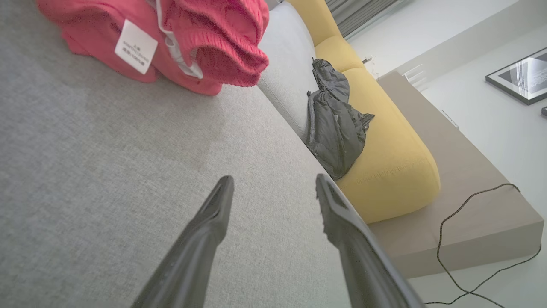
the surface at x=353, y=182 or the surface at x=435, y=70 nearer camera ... the surface at x=353, y=182
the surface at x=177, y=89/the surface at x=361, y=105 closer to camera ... the surface at x=177, y=89
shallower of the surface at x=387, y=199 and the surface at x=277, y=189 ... the surface at x=277, y=189
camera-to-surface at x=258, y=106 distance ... 0.376 m
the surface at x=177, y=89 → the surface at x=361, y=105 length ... 1.080 m
